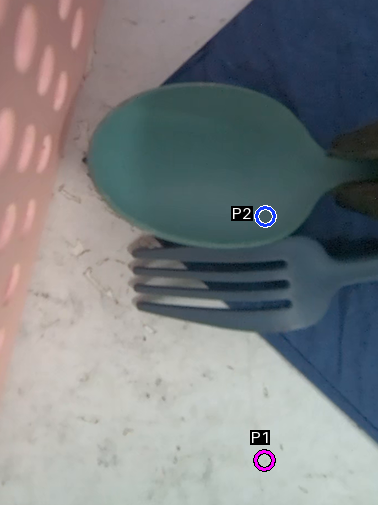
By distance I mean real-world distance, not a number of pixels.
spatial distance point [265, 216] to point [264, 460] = 2.8 in
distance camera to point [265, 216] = 3.6 in
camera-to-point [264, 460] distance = 4.8 in
